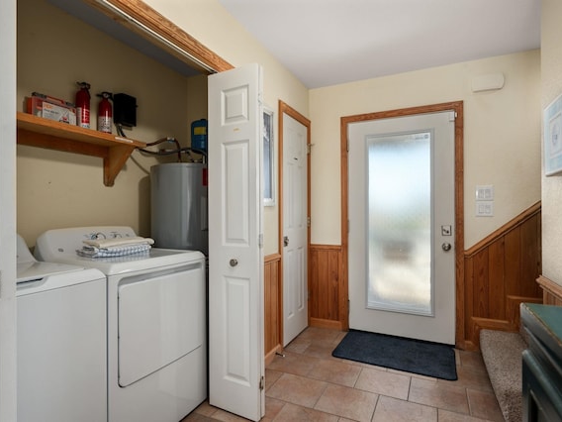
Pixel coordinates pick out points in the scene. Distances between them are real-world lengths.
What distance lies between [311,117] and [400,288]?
6.34 ft

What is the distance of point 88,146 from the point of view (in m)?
2.23

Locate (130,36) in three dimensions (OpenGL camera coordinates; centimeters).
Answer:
(-108, 124, -240)

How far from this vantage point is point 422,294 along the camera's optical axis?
3141mm

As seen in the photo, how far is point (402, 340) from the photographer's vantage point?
10.4 ft

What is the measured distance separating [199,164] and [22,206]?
3.40ft

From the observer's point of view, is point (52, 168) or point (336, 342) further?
point (336, 342)

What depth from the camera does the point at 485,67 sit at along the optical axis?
9.64 feet

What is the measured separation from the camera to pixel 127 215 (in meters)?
2.52

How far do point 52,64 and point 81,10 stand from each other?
388 mm

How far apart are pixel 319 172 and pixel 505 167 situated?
5.30 feet

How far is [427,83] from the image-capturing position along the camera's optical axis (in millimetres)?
3134

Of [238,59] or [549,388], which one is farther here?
[238,59]

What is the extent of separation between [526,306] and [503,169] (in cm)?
251

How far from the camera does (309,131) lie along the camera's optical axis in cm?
357

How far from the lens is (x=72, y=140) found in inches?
83.8

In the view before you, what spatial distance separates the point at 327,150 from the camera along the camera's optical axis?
11.6ft

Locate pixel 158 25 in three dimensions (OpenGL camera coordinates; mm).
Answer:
(-593, 898, -1639)

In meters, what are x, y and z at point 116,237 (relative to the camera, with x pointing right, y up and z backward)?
(-1.07, -0.17, -2.18)

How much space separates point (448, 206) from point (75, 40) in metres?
3.12

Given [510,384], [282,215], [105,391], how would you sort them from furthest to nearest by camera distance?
[282,215] > [510,384] > [105,391]

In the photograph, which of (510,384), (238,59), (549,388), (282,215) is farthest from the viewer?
(282,215)

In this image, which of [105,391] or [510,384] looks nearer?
[105,391]
